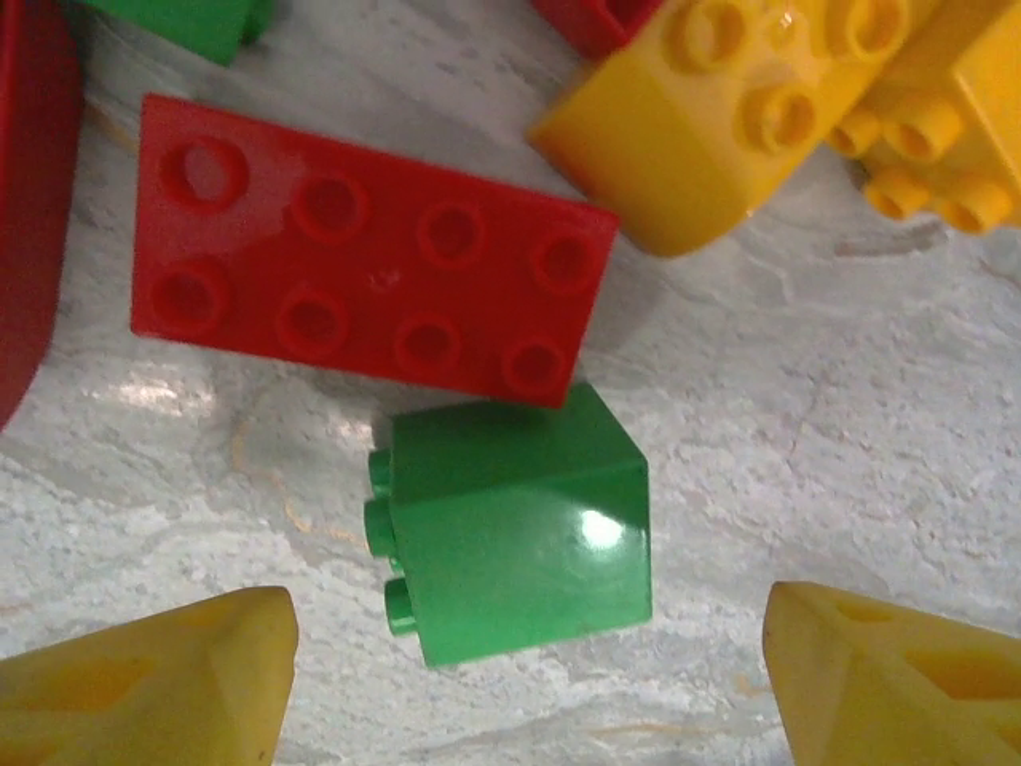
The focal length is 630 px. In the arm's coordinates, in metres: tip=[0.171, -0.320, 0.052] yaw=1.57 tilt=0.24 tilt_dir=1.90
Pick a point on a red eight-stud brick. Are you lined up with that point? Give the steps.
Red eight-stud brick: pixel (369, 248)
Spot straight below the gripper: (519, 597)
Error right in the image ≈ -0.018 m
Error up in the image ≈ 0.052 m
Image right, in the arm's axes = (cos(yaw), sin(yaw)) = (cos(1.57), sin(1.57)) = (0.001, 1.000)
Image up, in the arm's axes = (-sin(yaw), cos(yaw)) = (-1.000, 0.001)
Move = error right · image right + error up · image up = -0.018 · (0.001, 1.000) + 0.052 · (-1.000, 0.001) = (-0.052, -0.018) m
Goal = tip + move = (0.171, -0.320) + (-0.052, -0.018) = (0.119, -0.338) m
Length of the move = √((-0.052)² + (-0.018)²) = 0.055 m
Lined up (within 0.02 m)? 0.055 ≥ 0.02, so no
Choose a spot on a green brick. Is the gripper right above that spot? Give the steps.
Green brick: pixel (517, 527)
Spot straight below the gripper: (519, 597)
Error right in the image ≈ -0.001 m
Error up in the image ≈ 0.012 m
Image right, in the arm's axes = (cos(yaw), sin(yaw)) = (cos(1.57), sin(1.57)) = (0.001, 1.000)
Image up, in the arm's axes = (-sin(yaw), cos(yaw)) = (-1.000, 0.001)
Move = error right · image right + error up · image up = -0.001 · (0.001, 1.000) + 0.012 · (-1.000, 0.001) = (-0.012, -0.001) m
Goal = tip + move = (0.171, -0.320) + (-0.012, -0.001) = (0.159, -0.321) m
Length of the move = √((-0.012)² + (-0.001)²) = 0.012 m
Lined up (within 0.02 m)? 0.012 < 0.02, so yes
